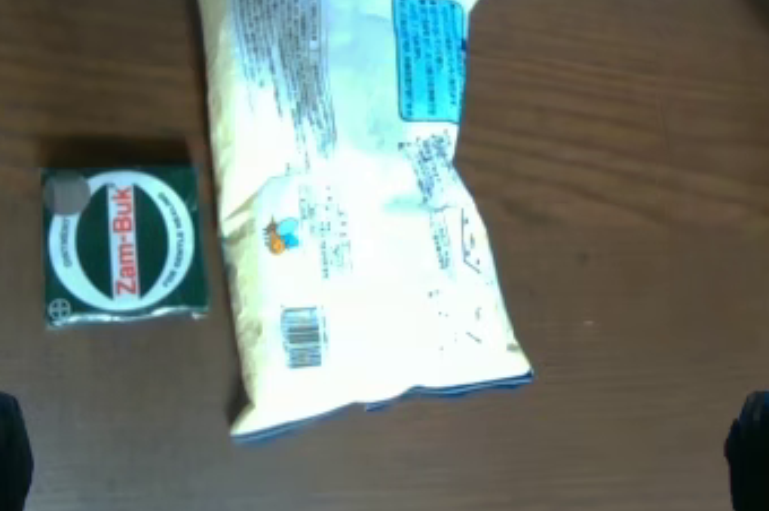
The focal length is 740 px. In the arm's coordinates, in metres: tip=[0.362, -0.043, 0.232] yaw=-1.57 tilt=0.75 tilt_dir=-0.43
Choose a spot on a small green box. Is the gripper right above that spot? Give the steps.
Small green box: pixel (123, 211)
Spot straight below the gripper: (167, 363)
Offset right in the image ≈ -0.023 m
Offset up in the image ≈ 0.061 m
Image right, in the arm's axes = (cos(yaw), sin(yaw)) = (cos(-1.57), sin(-1.57)) = (0.001, -1.000)
Image up, in the arm's axes = (-sin(yaw), cos(yaw)) = (1.000, 0.001)
Move = offset right · image right + offset up · image up = -0.023 · (0.001, -1.000) + 0.061 · (1.000, 0.001) = (0.061, 0.023) m
New position = tip + move = (0.362, -0.043) + (0.061, 0.023) = (0.423, -0.020) m
Length of the move = √(0.061² + 0.023²) = 0.065 m
Lined up (within 0.02 m)? 0.065 ≥ 0.02, so no
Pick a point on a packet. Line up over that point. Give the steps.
Packet: pixel (374, 322)
Spot straight below the gripper: (167, 363)
Offset right in the image ≈ 0.077 m
Offset up in the image ≈ 0.018 m
Image right, in the arm's axes = (cos(yaw), sin(yaw)) = (cos(-1.57), sin(-1.57)) = (0.001, -1.000)
Image up, in the arm's axes = (-sin(yaw), cos(yaw)) = (1.000, 0.001)
Move = offset right · image right + offset up · image up = 0.077 · (0.001, -1.000) + 0.018 · (1.000, 0.001) = (0.018, -0.077) m
New position = tip + move = (0.362, -0.043) + (0.018, -0.077) = (0.380, -0.120) m
Length of the move = √(0.018² + (-0.077)²) = 0.079 m
Lined up before the move (within 0.02 m)? 0.079 ≥ 0.02, so no
